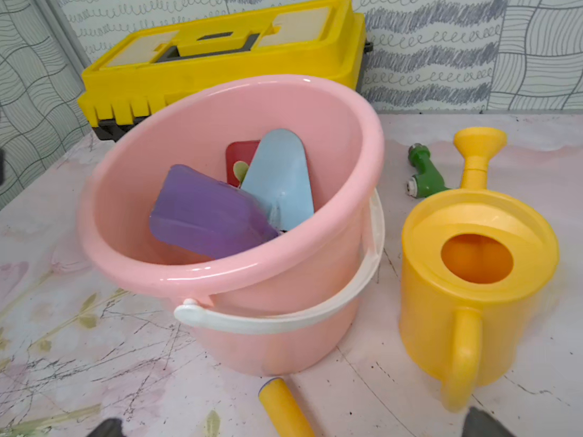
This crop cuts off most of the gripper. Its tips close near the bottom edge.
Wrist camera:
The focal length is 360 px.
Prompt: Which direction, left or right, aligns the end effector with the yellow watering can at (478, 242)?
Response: I'd say right.

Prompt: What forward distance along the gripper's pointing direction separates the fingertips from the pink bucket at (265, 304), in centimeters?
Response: 10.7 cm along the approach axis.

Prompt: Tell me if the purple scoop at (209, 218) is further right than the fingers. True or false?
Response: false

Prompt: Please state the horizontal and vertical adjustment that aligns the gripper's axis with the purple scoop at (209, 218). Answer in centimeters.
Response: The gripper should go 6.5 cm to the left and 2.6 cm down.

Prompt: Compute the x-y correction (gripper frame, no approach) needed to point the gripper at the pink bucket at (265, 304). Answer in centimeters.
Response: Aligning the claw with the pink bucket at (265, 304) in the gripper frame takes 1.6 cm to the left and 4.1 cm down.

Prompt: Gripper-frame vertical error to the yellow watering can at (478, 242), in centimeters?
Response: It's 2.8 cm down in the gripper's frame.

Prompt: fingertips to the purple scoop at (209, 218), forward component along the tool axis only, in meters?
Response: Estimated 0.188 m.

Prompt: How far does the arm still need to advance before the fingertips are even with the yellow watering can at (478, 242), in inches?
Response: 6.1 in from the fingertips.

